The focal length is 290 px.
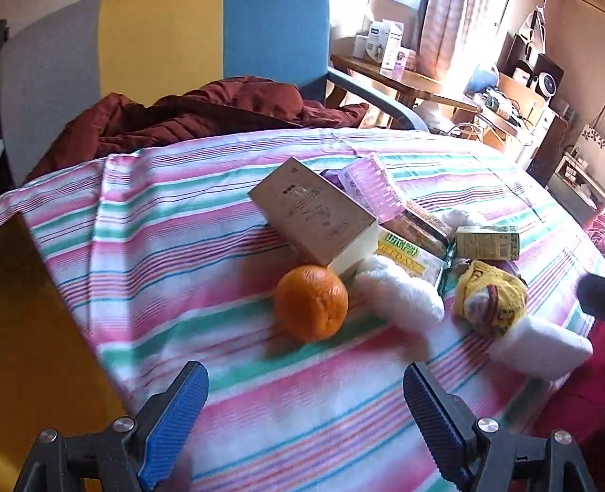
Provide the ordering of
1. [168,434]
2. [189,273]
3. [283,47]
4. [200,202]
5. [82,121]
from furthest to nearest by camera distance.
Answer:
1. [283,47]
2. [82,121]
3. [200,202]
4. [189,273]
5. [168,434]

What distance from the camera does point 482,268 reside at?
242 millimetres

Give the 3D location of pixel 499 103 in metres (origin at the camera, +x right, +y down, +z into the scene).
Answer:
(1.175, -0.911, 1.331)

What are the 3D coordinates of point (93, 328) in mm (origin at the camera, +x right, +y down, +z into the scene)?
(-159, 57, 173)

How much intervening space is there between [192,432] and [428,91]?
45.73 inches

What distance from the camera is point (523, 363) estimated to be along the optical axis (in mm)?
180

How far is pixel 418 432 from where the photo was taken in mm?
155

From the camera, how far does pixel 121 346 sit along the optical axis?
176 millimetres

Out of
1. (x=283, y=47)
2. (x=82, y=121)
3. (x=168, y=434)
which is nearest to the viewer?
(x=168, y=434)

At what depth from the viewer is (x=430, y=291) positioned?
203 millimetres

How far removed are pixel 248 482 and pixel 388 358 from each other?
129mm

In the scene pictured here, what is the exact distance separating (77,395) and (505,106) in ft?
6.795

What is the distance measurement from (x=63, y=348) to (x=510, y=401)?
0.362 meters

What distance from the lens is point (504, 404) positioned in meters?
0.172

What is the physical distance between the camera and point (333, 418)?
159mm

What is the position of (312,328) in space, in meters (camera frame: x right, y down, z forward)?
(0.006, 0.051, 0.176)

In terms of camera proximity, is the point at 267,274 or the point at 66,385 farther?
the point at 267,274

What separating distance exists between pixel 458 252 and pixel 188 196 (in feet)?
0.961

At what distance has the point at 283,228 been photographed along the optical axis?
221 millimetres

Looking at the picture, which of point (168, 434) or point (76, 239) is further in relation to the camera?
point (76, 239)

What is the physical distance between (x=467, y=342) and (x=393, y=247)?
109mm

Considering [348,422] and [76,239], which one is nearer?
[348,422]

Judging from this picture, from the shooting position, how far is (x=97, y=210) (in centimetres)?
25.8
